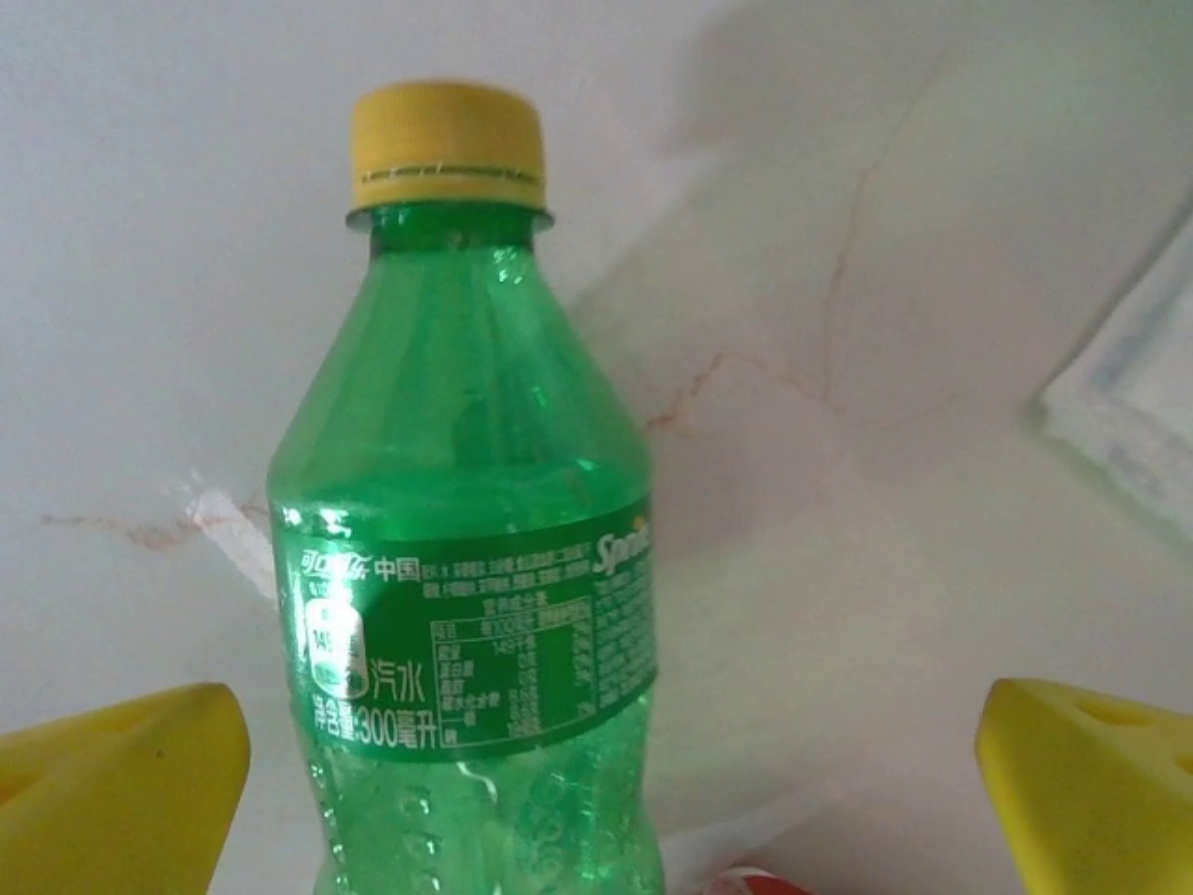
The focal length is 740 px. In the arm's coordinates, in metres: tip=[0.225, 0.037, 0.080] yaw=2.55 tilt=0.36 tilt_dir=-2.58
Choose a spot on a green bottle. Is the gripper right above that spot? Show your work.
Green bottle: pixel (461, 467)
Where the gripper would land: (601, 693)
Offset right in the picture ≈ -0.017 m
Offset up in the picture ≈ 0.033 m
Picture right, in the arm's axes = (cos(yaw), sin(yaw)) = (cos(2.55), sin(2.55)) = (-0.830, 0.558)
Picture up, in the arm's axes = (-sin(yaw), cos(yaw)) = (-0.558, -0.830)
Move = offset right * picture right + offset up * picture up = -0.017 * (-0.830, 0.558) + 0.033 * (-0.558, -0.830) = (-0.004, -0.037) m
New position = tip + move = (0.225, 0.037) + (-0.004, -0.037) = (0.221, 0.000) m
Length of the move = sqrt((-0.004)^2 + (-0.037)^2) = 0.037 m
Lined up (within 0.02 m)? 0.037 >= 0.02, so no
